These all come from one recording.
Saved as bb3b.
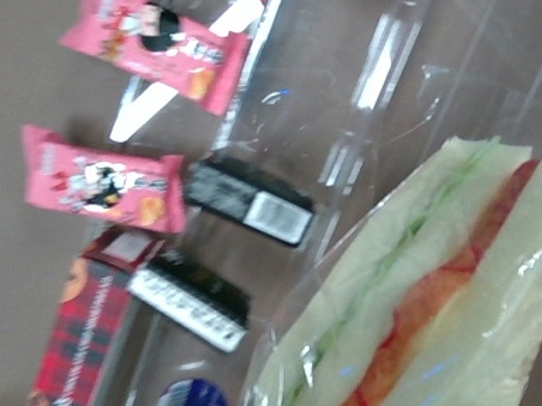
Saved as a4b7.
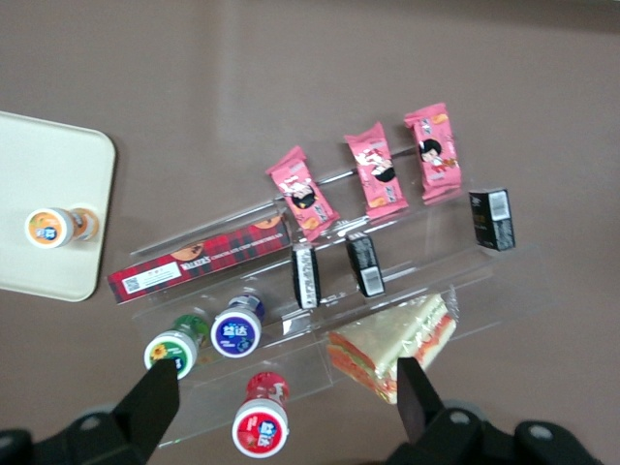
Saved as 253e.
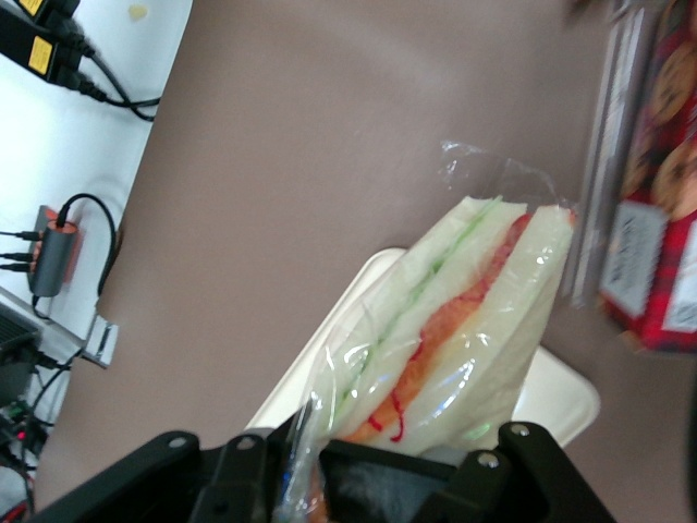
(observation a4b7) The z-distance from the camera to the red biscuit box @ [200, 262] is 19 inches.
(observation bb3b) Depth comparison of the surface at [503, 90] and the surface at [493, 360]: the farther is the surface at [503, 90].
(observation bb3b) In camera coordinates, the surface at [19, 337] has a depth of 20 inches.
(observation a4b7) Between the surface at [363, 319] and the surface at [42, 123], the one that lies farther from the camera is the surface at [42, 123].
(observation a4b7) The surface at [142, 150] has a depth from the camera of 22 inches.
